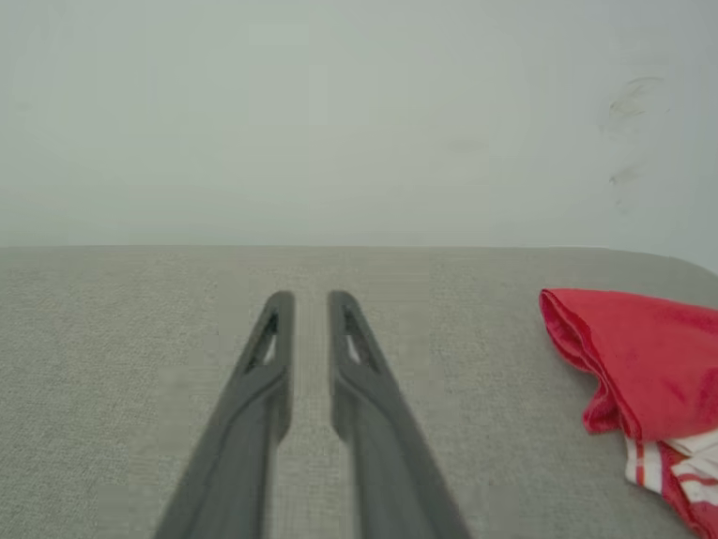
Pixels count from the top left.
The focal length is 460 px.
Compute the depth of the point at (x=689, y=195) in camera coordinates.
Looks like 66.4 centimeters.

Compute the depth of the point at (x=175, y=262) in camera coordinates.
Looks like 46.7 centimeters.

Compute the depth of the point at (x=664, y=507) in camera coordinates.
Looks like 23.2 centimeters.

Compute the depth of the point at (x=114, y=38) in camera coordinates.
Looks like 59.4 centimeters.

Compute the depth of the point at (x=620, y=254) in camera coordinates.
Looks like 50.4 centimeters.

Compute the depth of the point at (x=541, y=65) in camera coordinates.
Looks like 60.0 centimeters.

